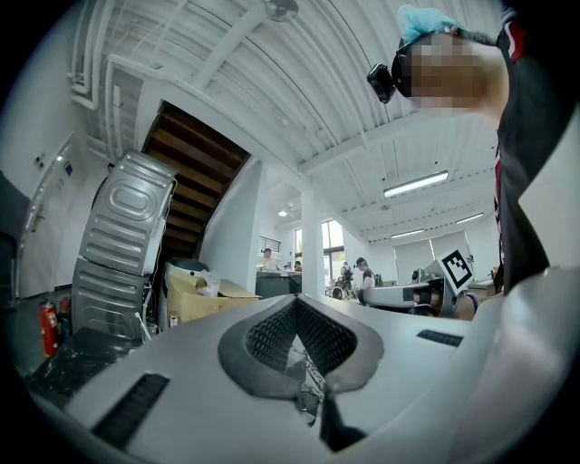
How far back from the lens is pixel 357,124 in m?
1.15 meters
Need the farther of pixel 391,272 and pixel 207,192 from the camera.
pixel 391,272
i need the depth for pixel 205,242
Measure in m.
2.25 meters
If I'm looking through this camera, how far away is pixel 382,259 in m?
5.17 meters
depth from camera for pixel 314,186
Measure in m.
2.16 meters
